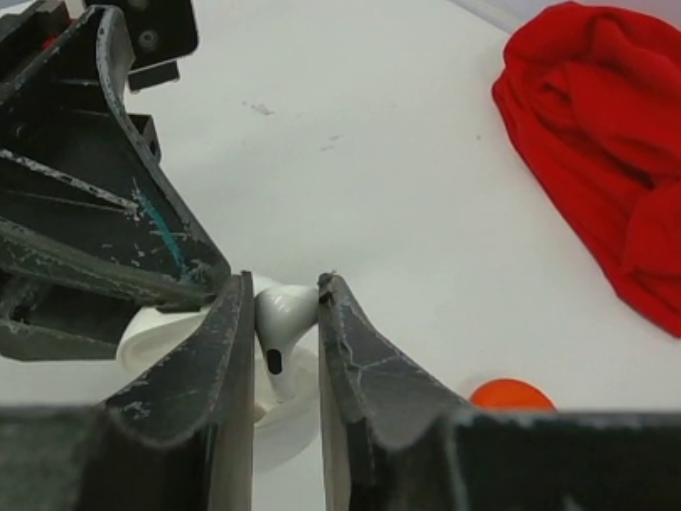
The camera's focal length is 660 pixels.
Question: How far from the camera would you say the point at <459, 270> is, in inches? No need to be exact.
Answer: Looks like 17 in.

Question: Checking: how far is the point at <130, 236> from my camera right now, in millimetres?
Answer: Somewhere near 158 mm.

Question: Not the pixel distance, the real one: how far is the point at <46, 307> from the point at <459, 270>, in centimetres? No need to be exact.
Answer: 29 cm

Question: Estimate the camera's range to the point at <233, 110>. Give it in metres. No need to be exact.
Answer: 0.51 m.

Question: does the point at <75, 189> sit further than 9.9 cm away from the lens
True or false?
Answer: true

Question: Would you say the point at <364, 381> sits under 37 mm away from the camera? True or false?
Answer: false

